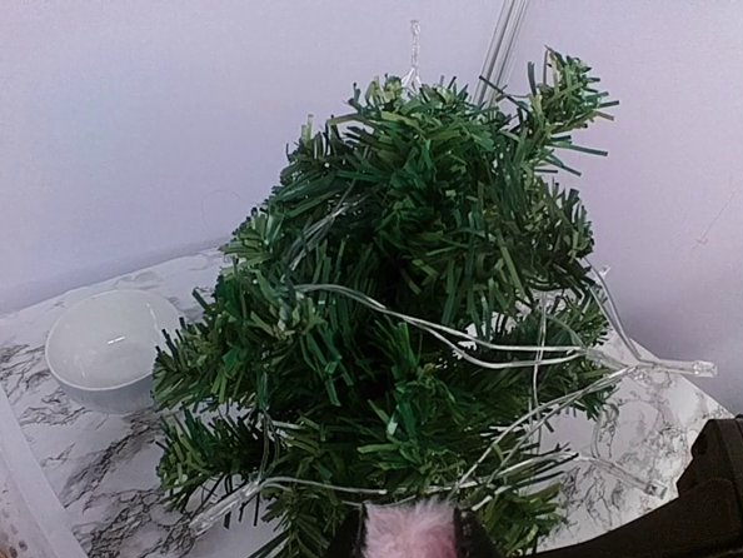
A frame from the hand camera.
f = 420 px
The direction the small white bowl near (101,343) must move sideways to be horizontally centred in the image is right.
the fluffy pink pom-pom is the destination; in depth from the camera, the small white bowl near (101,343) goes closer
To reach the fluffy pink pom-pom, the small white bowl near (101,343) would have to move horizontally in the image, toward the right.
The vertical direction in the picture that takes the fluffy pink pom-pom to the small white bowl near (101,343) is up.
